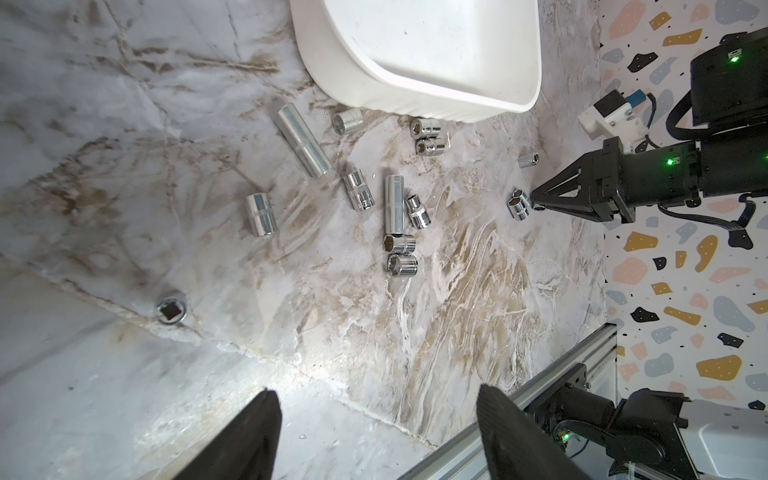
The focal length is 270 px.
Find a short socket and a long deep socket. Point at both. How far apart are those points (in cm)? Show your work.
Short socket: at (417, 211), depth: about 24.7 cm
Long deep socket: at (289, 121), depth: about 17.9 cm
Gap across the image: about 10.5 cm
Depth gap = 24.7 - 17.9 = 6.8 cm
Distance = sqrt(gap across the image^2 + depth gap^2) = sqrt(10.5^2 + 6.8^2) = 12.5 cm
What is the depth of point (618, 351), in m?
0.612
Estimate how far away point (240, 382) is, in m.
0.176
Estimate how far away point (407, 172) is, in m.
0.255
